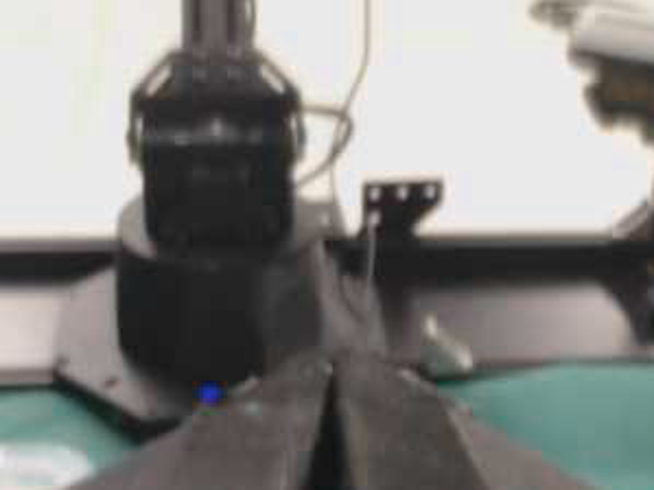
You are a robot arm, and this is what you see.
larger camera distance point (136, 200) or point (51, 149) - point (51, 149)
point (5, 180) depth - 1.92 meters
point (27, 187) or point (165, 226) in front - point (165, 226)
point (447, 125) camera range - 2.08 meters
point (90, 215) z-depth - 1.85 meters
